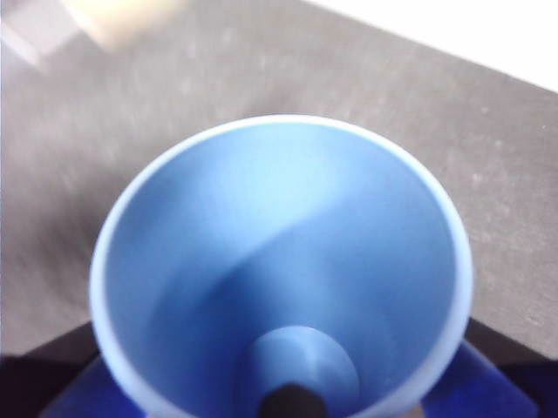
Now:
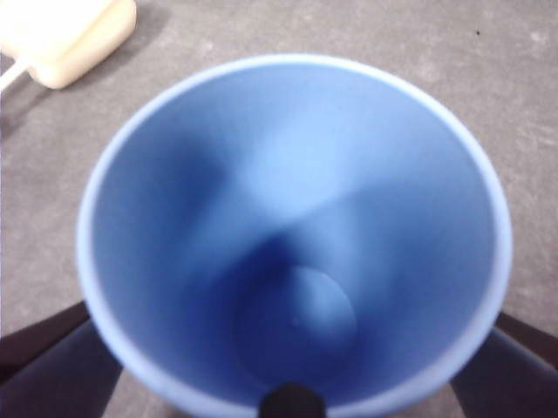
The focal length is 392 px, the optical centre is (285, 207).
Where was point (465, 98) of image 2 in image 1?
hidden
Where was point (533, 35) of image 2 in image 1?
[474, 176]
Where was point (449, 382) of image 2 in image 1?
on the gripper
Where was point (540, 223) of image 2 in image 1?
hidden
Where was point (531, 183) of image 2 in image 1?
hidden
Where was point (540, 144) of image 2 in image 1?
[470, 238]
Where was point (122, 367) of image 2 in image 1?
on the gripper
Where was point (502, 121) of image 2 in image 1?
hidden
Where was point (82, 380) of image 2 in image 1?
on the gripper
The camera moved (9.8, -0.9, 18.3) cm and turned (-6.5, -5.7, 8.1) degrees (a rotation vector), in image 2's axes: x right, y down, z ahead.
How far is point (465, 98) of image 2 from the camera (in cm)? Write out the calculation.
Match in image 1: hidden, so can't triangulate
Depth ≈ 24.0 cm
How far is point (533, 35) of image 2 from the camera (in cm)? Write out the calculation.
Match in image 1: (474, 176)
Lens distortion: small
Corrected for the turn = (474, 176) rotated by (6.5, 5.7, -8.1) degrees = (519, 96)
Parallax in y = 96 - 35 = 61 px
Pixels from centre = 96 - 207 = -111 px
Depth = (focal length × move down - pixels from centre × move ahead) / parallax = (392 × (-0.9) - (-111) × 18.3) / 61 = (-352.8 - (-2031.3)) / 61 = 1678.5 / 61 = 27.5 cm
